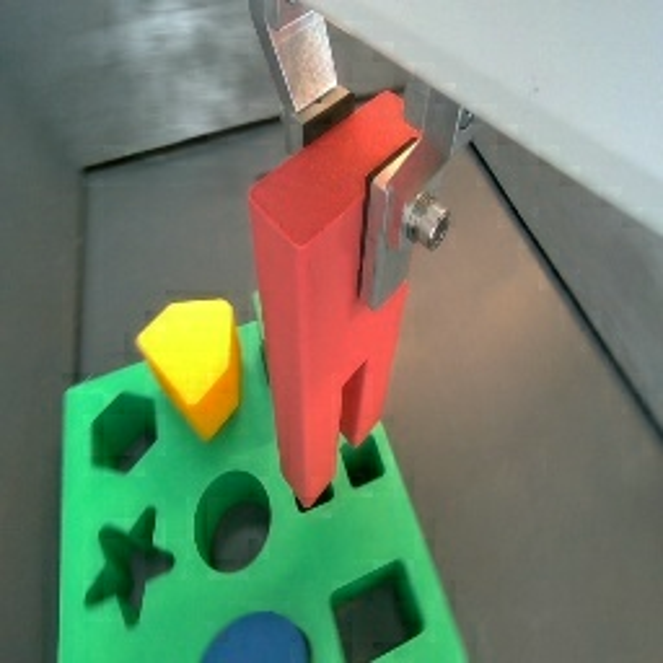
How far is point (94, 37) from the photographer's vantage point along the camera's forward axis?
50.1 cm

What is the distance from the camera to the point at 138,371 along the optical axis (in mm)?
328

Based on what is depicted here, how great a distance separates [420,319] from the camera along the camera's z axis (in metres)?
0.41

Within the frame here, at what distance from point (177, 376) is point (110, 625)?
0.395 ft

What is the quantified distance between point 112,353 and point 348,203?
35.5cm

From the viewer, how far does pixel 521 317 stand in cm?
41.6

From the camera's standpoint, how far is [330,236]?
0.382 feet

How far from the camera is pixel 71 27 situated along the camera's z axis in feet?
1.62

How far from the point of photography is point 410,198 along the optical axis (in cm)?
11.0

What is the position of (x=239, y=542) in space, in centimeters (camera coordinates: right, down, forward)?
(-6.6, 12.2, 31.5)

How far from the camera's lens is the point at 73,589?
256 millimetres

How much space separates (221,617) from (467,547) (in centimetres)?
18.8

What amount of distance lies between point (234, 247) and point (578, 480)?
1.240 feet

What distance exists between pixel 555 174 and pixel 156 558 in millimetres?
494

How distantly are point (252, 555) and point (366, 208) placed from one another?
25.3 cm

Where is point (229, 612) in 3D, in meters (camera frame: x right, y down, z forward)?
(-0.059, 0.130, 0.251)

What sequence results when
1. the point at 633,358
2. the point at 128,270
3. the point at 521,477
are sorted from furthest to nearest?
1. the point at 128,270
2. the point at 633,358
3. the point at 521,477

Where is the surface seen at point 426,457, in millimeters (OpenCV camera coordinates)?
(88, 79, 349)

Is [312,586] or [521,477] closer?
[312,586]

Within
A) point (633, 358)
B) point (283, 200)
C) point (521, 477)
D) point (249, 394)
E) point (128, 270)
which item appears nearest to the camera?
point (283, 200)

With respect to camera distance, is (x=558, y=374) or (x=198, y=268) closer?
(x=558, y=374)

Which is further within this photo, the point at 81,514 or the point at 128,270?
the point at 128,270

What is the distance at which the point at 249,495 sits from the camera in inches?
12.49
